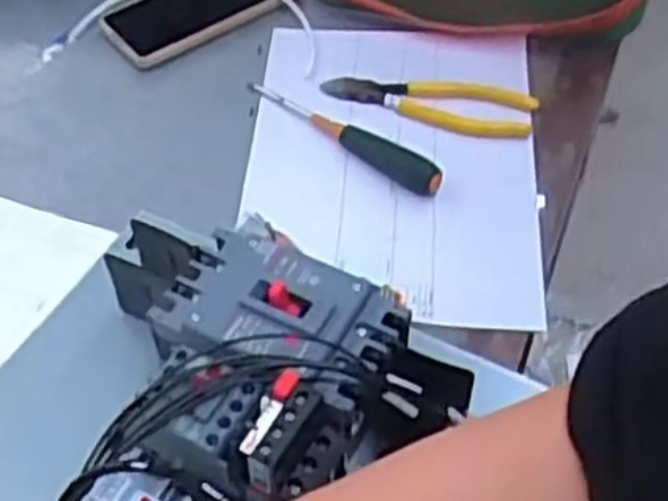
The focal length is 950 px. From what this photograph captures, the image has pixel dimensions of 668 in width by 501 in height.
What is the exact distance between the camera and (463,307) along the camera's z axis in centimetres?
61.6

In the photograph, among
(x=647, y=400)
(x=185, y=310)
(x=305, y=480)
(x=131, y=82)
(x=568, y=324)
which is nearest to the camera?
(x=647, y=400)

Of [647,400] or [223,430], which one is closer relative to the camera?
[647,400]

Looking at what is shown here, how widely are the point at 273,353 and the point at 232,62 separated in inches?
13.93

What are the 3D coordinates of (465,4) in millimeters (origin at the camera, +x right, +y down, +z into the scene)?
(110, -205, 794)

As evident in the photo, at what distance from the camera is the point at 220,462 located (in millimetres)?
461

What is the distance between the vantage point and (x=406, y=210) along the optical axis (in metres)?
0.666

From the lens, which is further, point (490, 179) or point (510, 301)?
point (490, 179)

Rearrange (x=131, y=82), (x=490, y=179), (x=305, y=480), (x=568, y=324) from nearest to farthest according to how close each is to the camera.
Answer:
1. (x=305, y=480)
2. (x=490, y=179)
3. (x=131, y=82)
4. (x=568, y=324)

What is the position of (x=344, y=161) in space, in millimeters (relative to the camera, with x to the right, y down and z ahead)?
(8, -65, 692)

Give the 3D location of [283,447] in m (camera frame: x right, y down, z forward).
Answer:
(-0.023, 0.091, 0.436)

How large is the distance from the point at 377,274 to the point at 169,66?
270mm

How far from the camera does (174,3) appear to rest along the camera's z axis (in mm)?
811

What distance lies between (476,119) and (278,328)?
293 millimetres

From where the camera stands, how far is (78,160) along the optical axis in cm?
68.4

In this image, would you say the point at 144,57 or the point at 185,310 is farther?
the point at 144,57

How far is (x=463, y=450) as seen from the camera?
1.176 ft

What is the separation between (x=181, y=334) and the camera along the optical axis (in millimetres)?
523

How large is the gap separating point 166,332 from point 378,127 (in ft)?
0.862

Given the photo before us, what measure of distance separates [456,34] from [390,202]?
7.66 inches

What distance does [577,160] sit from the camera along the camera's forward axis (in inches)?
28.27

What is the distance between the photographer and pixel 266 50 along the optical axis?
2.537ft

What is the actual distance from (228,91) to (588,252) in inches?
31.83
